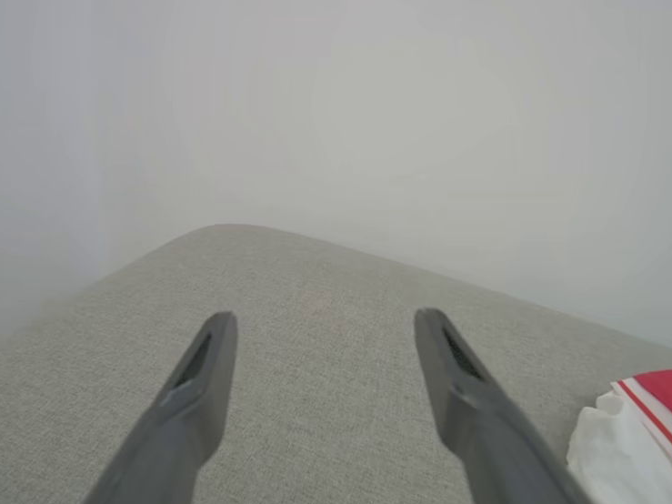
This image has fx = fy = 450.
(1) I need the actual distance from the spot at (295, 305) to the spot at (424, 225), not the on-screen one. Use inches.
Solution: About 12.4 inches apart.
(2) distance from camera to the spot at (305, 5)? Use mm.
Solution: I'd estimate 567 millimetres.
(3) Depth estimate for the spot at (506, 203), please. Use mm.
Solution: The depth is 603 millimetres.
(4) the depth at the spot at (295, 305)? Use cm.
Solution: It's 38.6 centimetres away.
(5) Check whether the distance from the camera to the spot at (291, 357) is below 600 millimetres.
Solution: Yep
